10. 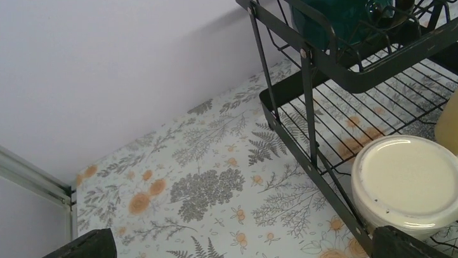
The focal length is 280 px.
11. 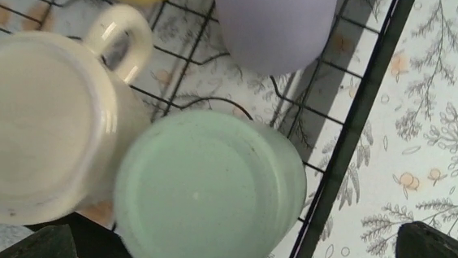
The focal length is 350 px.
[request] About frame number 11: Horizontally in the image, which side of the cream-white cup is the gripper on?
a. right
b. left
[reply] a
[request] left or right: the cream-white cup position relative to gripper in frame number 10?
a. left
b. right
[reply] b
